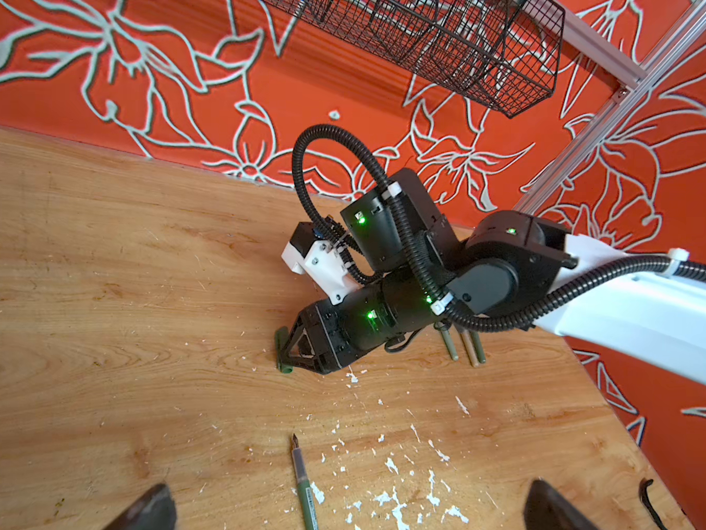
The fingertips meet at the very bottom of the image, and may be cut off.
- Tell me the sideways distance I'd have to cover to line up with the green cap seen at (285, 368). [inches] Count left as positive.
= +2.6
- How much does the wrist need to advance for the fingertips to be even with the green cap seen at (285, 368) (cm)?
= 27.5
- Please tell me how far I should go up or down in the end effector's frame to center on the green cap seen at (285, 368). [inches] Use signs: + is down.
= +6.4
